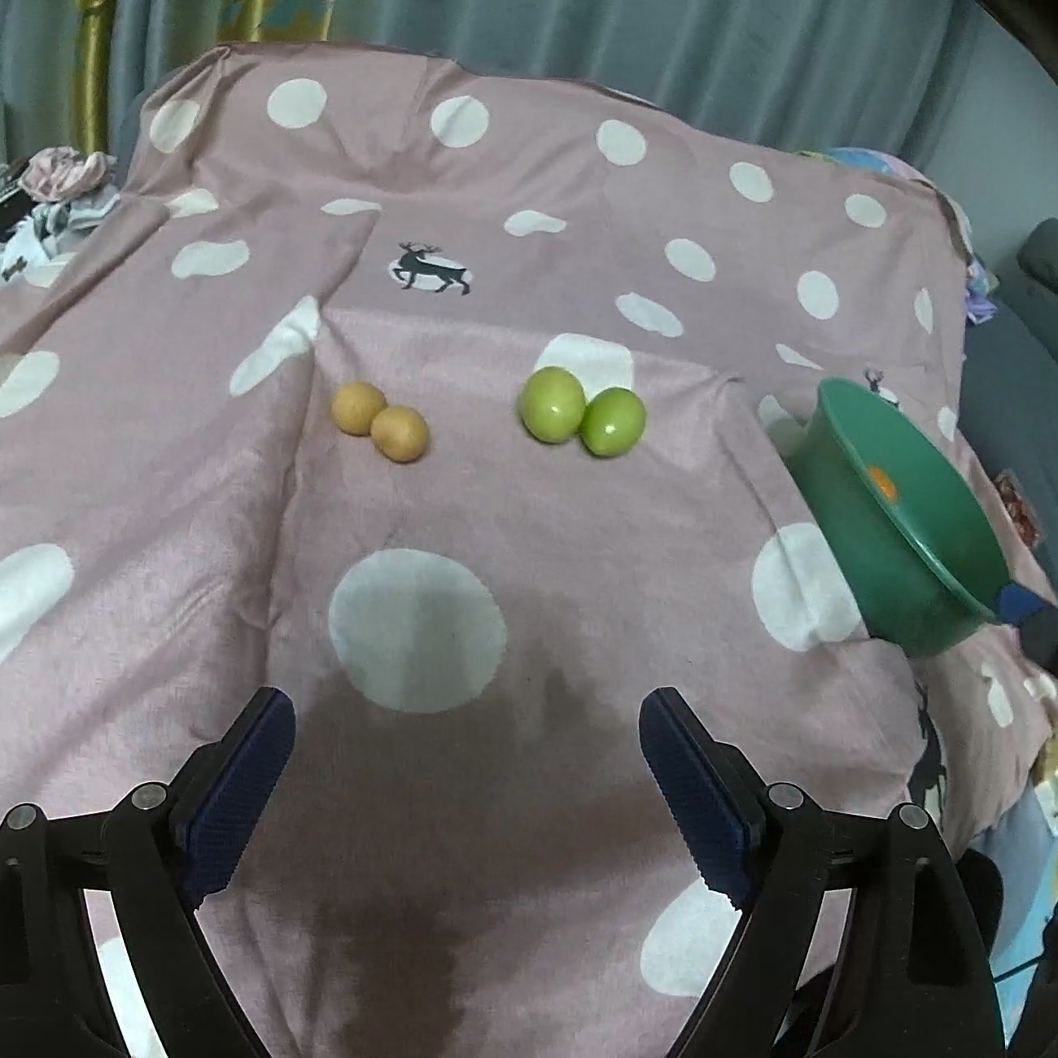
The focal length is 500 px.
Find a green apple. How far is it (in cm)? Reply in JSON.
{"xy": [553, 402], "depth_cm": 24.5}
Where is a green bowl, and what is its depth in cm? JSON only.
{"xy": [891, 534], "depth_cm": 18.4}
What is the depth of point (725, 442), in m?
0.279
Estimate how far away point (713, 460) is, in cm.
27.8
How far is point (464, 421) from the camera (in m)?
0.263
